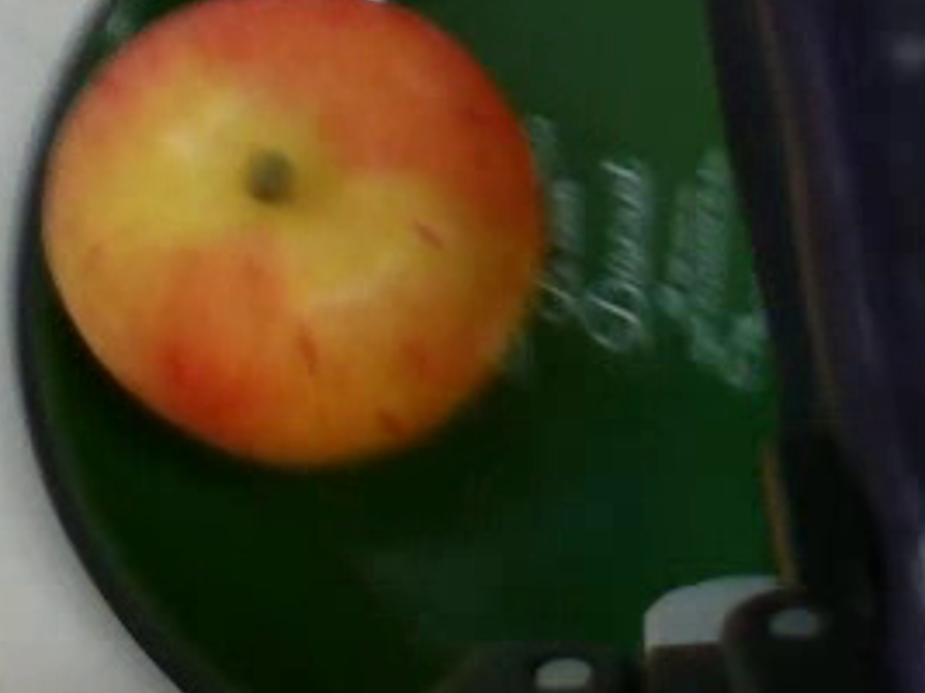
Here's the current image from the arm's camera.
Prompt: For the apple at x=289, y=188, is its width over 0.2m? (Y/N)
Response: N

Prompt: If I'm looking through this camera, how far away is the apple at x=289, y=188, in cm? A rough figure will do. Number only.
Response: 34

